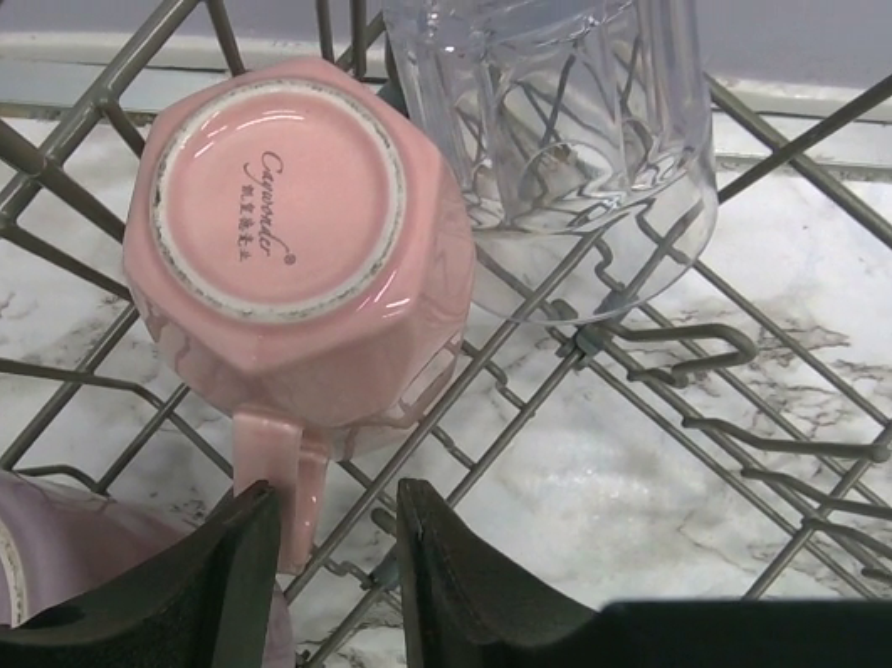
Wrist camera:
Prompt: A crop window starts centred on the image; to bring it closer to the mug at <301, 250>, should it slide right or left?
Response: Left

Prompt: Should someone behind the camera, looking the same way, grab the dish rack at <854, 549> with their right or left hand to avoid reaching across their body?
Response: Right

